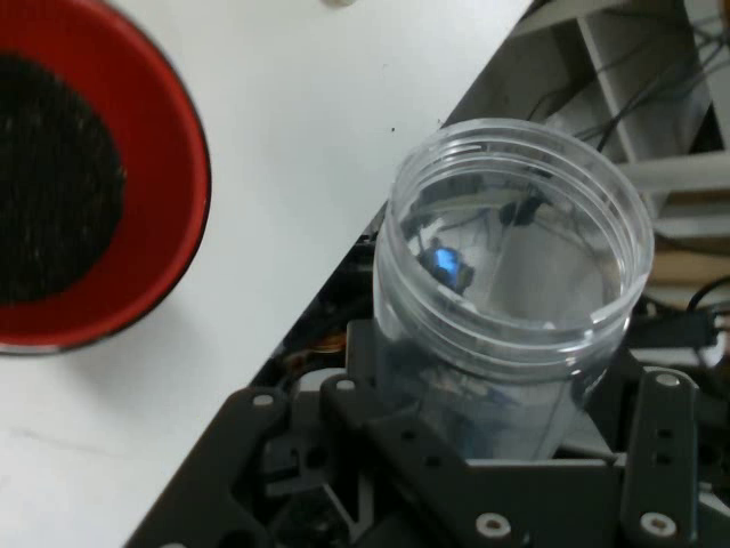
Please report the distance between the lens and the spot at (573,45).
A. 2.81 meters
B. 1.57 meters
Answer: B.
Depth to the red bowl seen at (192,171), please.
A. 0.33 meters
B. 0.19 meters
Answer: A.
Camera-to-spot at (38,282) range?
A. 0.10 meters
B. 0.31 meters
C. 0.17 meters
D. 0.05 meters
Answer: B.
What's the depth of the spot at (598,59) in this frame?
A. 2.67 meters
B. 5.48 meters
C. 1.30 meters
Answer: C.
